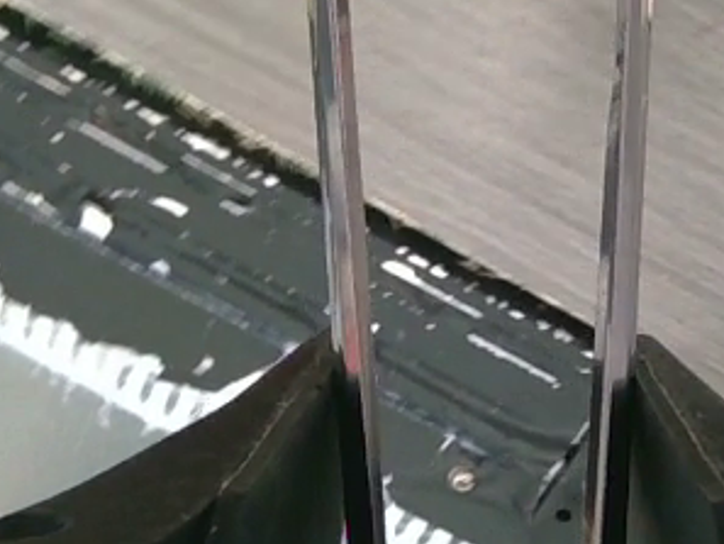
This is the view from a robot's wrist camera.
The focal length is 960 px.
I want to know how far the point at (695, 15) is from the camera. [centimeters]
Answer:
29.5
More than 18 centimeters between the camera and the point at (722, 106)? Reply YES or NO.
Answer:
YES
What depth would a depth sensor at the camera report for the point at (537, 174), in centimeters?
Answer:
33.2
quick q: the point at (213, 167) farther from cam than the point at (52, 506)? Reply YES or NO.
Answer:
YES
